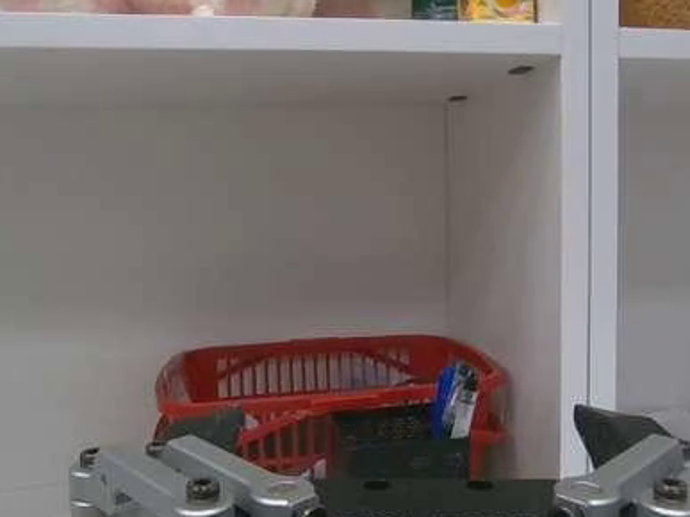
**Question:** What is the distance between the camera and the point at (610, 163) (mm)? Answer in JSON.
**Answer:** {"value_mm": 417}

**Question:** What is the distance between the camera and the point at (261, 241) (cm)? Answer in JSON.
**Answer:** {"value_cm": 62.6}

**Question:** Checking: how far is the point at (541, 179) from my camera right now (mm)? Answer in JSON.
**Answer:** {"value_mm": 442}

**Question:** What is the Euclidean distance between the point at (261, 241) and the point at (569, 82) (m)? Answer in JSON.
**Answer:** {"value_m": 0.313}

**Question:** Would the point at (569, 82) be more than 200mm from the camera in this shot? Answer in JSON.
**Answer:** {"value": true}

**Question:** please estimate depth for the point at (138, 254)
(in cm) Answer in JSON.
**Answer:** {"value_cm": 61.1}

